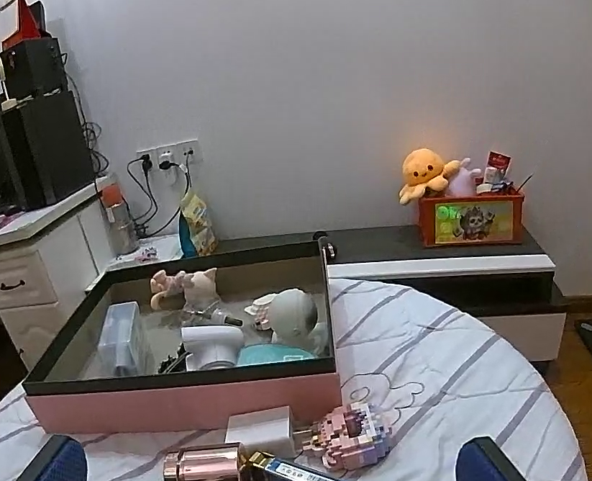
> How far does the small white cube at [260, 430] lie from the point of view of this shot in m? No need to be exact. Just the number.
0.3
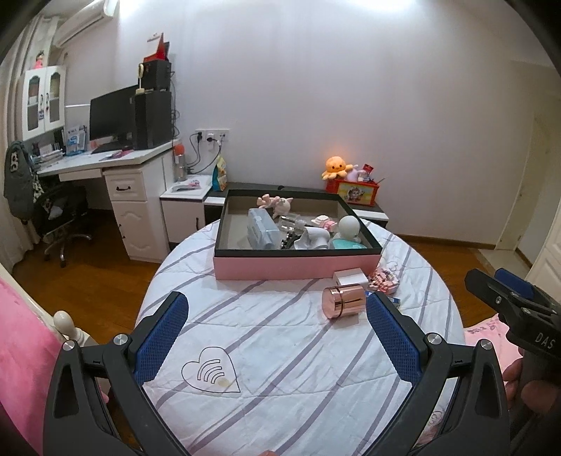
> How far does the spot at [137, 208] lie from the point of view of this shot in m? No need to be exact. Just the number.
1.1
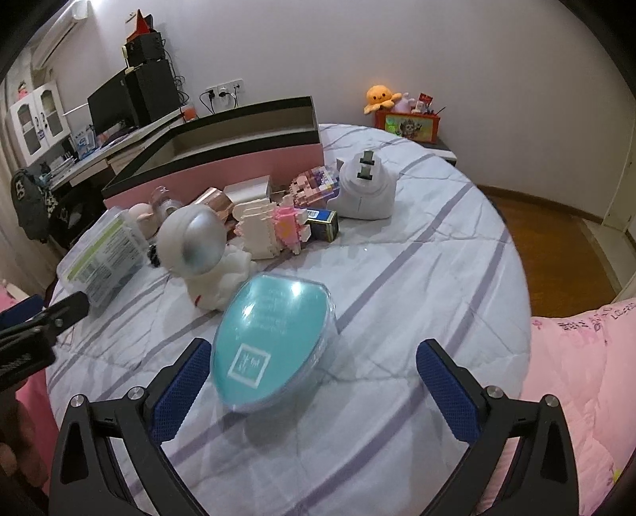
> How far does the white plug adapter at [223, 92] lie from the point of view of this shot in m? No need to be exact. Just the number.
1.1
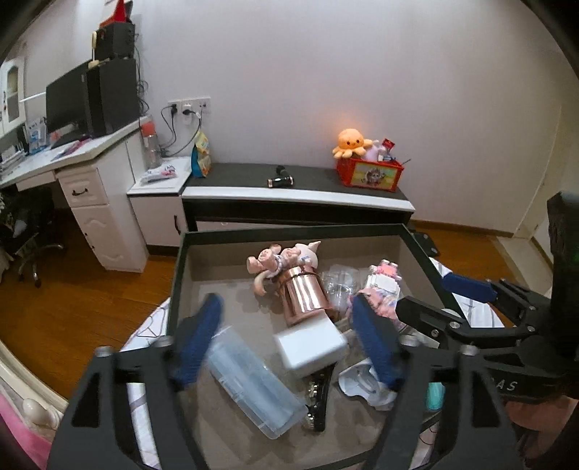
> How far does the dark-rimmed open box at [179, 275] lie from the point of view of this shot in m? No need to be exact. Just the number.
0.2
